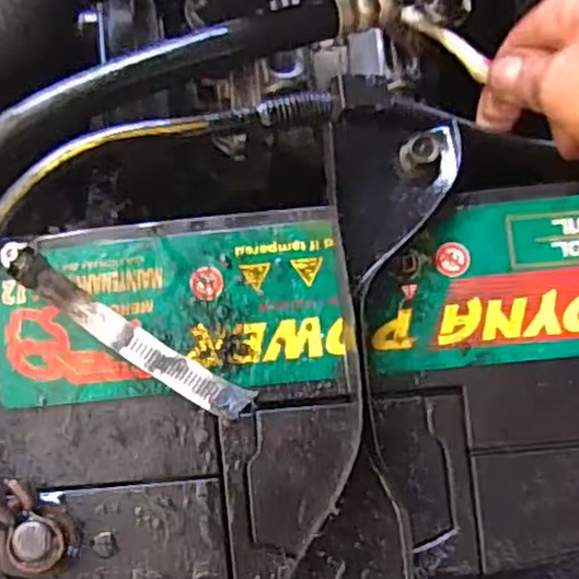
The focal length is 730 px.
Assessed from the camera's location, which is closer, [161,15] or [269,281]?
[269,281]

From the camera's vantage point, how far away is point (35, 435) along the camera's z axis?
29.1 centimetres

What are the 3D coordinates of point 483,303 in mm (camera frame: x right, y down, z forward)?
(78, 9, 313)

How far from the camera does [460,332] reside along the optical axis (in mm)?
311

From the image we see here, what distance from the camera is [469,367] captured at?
308mm

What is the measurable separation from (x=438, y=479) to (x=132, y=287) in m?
0.149

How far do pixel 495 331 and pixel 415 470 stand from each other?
0.066m

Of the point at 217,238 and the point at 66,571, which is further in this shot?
the point at 217,238

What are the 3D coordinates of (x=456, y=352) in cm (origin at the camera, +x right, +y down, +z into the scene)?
(6.8, 2.8, 30.9)

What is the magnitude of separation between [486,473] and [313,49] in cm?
26.5

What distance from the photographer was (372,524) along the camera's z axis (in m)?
0.289

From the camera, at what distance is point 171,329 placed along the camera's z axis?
0.302 meters

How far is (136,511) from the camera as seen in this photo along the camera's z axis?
0.936 feet

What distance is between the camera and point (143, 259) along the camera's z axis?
0.311 metres

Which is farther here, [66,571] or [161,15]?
[161,15]

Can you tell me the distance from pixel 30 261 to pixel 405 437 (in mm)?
166

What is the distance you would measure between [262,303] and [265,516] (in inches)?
3.45

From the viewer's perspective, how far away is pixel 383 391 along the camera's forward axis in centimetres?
30.3

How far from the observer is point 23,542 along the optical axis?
0.258 m

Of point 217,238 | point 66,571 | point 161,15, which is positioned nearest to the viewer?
point 66,571

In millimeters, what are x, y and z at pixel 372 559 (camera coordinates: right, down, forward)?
(34, 110, 285)

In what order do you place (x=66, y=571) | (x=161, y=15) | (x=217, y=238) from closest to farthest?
(x=66, y=571)
(x=217, y=238)
(x=161, y=15)

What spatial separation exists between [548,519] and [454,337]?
82 mm
